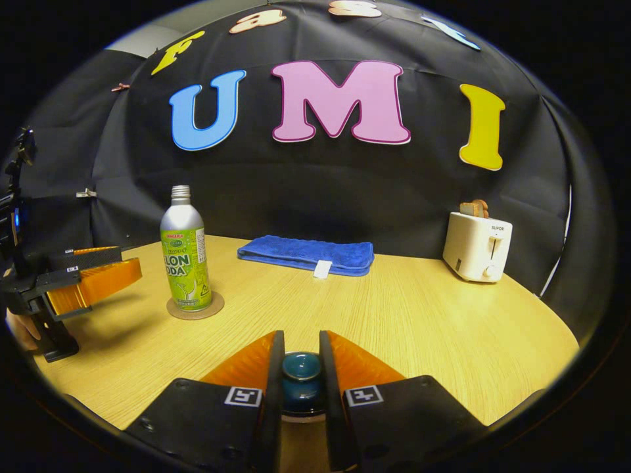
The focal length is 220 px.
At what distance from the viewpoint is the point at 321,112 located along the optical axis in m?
0.52

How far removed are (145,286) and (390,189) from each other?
0.69 metres

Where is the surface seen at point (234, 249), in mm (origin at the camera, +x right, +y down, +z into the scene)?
(-265, 47, 653)

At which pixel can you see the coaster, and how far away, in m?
(200, 313), 0.269 m

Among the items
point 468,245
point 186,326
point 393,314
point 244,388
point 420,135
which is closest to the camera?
point 244,388

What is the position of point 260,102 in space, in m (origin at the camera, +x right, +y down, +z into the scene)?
(-0.164, -0.492, 0.529)

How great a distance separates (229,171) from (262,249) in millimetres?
340

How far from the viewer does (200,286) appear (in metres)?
0.27

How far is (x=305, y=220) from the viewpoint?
693mm

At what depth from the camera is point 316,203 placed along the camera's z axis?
65.8cm

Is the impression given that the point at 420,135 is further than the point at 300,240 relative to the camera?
No

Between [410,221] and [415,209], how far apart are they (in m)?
0.04

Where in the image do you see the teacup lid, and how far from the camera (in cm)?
[301, 376], 9.1 cm

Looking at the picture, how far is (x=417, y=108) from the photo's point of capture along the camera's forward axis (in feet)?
1.46

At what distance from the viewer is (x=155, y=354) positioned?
155mm

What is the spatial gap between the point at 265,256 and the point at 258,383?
514mm

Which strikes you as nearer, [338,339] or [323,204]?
[338,339]

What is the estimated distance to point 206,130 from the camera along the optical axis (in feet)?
1.95

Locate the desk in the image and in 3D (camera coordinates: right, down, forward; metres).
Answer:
(437, 328), at (0.191, 0.157, 0.255)

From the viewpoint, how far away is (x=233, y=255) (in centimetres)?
59.3
